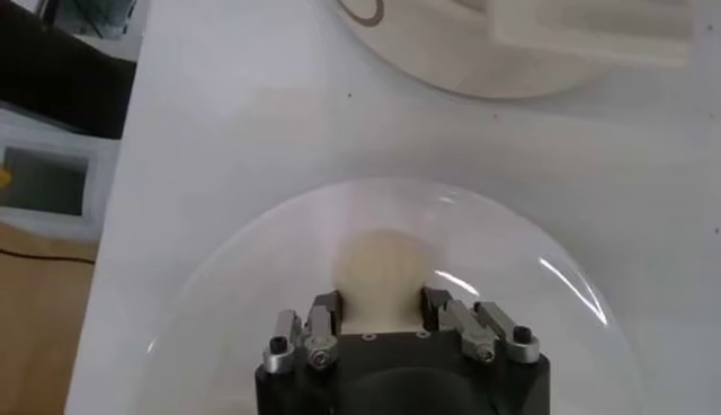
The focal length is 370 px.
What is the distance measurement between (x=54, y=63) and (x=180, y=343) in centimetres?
67.6

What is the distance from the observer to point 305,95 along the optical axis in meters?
0.277

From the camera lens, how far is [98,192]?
0.747m

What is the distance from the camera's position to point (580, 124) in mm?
293

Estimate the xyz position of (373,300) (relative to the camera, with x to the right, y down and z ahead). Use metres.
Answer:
(0.006, 0.052, 0.224)

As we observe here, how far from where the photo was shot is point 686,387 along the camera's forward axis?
271 mm

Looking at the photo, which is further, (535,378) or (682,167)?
(682,167)

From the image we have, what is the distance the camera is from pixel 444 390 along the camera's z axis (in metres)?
0.127

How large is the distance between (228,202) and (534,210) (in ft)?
0.741

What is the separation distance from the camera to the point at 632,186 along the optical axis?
0.289 m

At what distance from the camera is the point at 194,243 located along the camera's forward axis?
0.254 metres

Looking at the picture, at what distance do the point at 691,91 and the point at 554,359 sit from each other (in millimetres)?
248

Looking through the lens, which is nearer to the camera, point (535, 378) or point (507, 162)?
point (535, 378)

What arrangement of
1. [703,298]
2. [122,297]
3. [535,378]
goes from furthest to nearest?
[703,298], [122,297], [535,378]

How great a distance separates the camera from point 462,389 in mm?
128

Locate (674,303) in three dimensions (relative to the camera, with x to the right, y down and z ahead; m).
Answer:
(0.235, 0.068, 0.278)

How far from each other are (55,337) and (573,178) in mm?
1228
